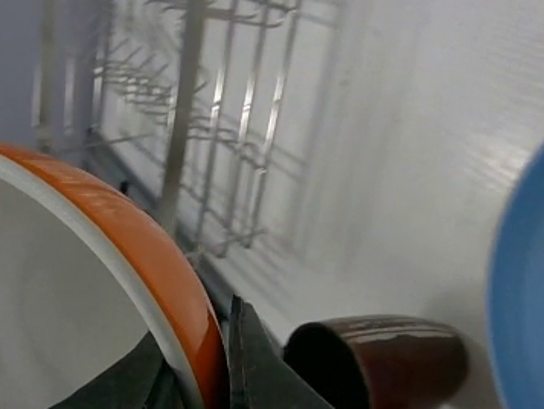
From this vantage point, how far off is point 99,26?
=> 74.6 centimeters
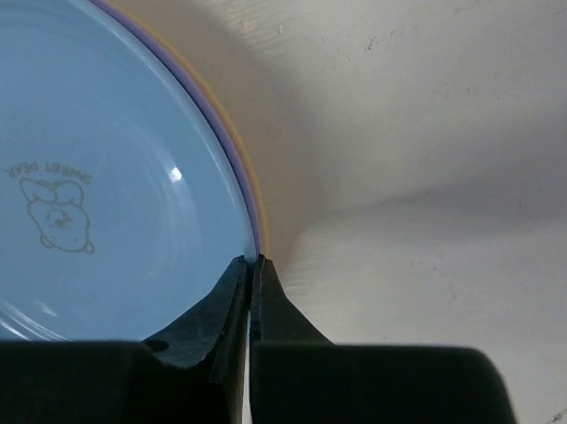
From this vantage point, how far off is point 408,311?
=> 19.1 centimeters
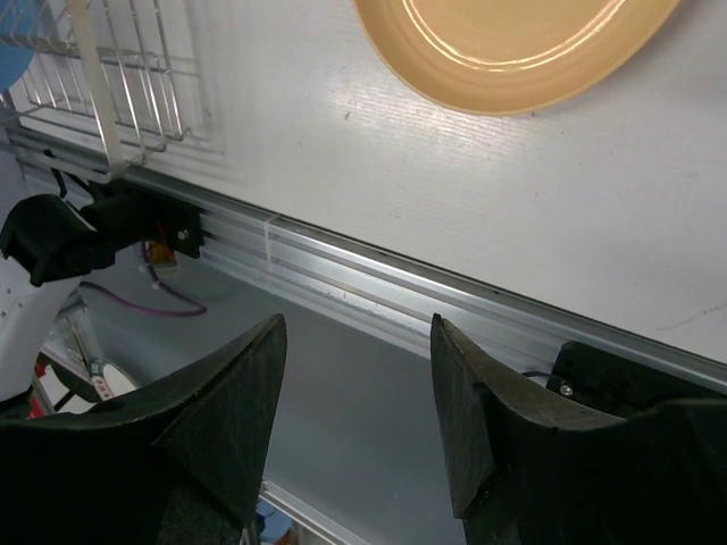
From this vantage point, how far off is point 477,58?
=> 28.8 centimeters
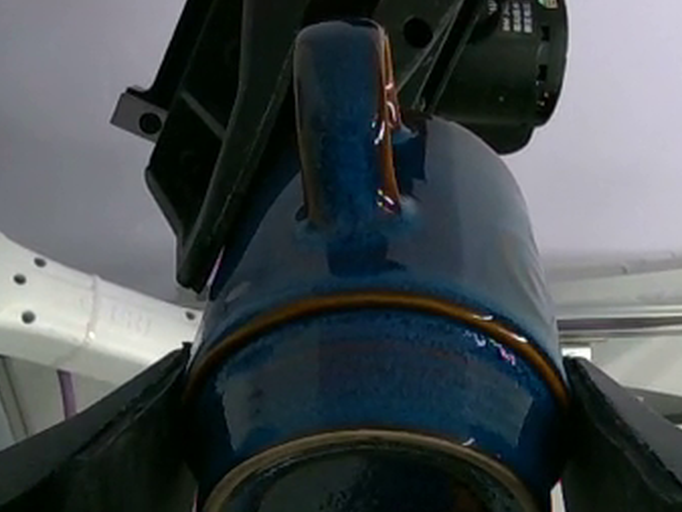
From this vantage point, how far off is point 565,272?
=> 84.6 centimeters
